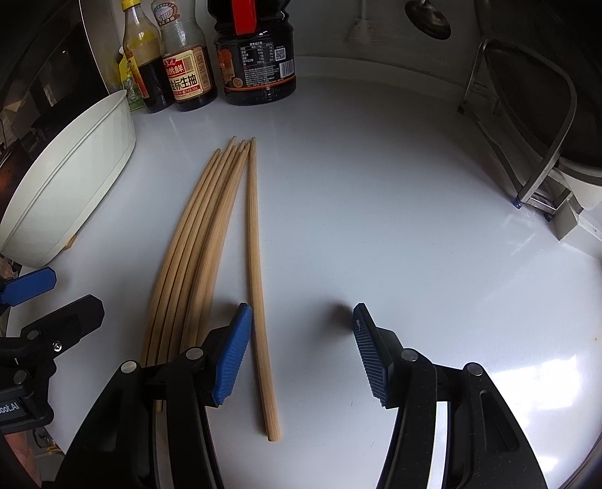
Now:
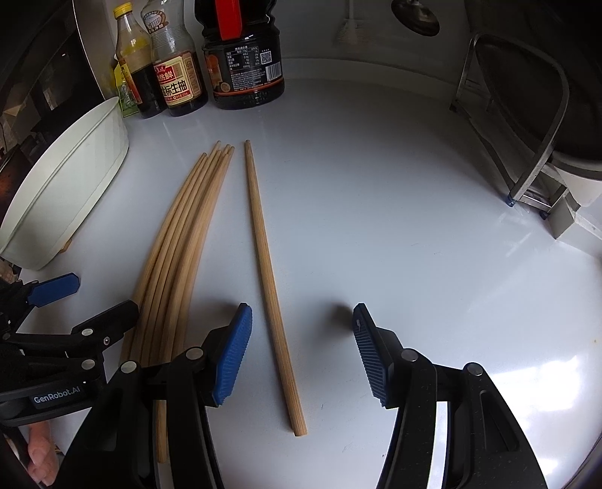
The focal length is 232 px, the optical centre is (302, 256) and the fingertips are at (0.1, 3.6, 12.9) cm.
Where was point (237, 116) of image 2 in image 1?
[248, 112]
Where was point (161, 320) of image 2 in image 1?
[181, 319]
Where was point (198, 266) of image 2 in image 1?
[219, 263]
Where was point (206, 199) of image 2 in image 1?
[225, 195]
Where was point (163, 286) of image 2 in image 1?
[180, 285]
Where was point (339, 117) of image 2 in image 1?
[351, 117]
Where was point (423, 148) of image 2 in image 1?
[434, 149]
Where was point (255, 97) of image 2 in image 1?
[267, 94]
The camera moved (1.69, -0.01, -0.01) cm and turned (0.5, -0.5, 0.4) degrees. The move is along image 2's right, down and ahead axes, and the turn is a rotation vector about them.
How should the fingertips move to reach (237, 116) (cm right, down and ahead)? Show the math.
In image 1: (248, 112)
Lens distortion: too large to triangulate
Depth by eye ~ 24.2 cm
Right of the camera ~ -8.1 cm
Down from the camera ~ -17.4 cm
From the fingertips = (right, down, depth) - fingertips = (-8.1, -17.4, 24.2) - (0.1, 3.6, 12.9) = (-8.2, -21.0, 11.3) cm
Is that point where the fingertips would close? no
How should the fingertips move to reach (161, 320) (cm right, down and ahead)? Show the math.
In image 1: (181, 319)
Lens distortion: too large to triangulate
Depth by eye ~ 12.2 cm
Right of the camera ~ -8.8 cm
Down from the camera ~ 4.0 cm
From the fingertips = (right, down, depth) - fingertips = (-8.8, 4.0, 12.2) - (0.1, 3.6, 12.9) = (-8.9, 0.4, -0.7) cm
Is that point where the fingertips would close? no
